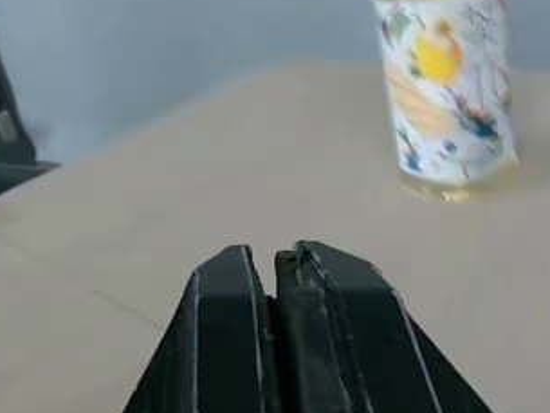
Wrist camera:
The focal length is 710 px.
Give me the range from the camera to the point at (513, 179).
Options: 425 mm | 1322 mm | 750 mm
425 mm
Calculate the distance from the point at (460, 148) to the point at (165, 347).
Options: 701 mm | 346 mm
346 mm
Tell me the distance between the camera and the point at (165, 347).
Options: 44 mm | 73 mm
73 mm
